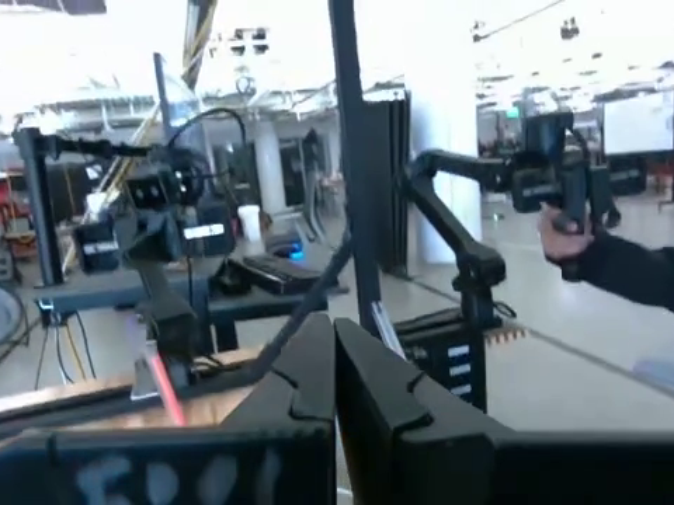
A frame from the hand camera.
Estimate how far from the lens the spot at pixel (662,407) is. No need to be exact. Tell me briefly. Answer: About 2.2 metres from the camera.
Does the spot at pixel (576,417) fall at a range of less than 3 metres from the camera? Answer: Yep.
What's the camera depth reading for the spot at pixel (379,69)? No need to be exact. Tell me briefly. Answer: About 3.6 metres.
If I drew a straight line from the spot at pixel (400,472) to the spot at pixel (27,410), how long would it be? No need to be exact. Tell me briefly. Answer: Just about 0.9 metres.
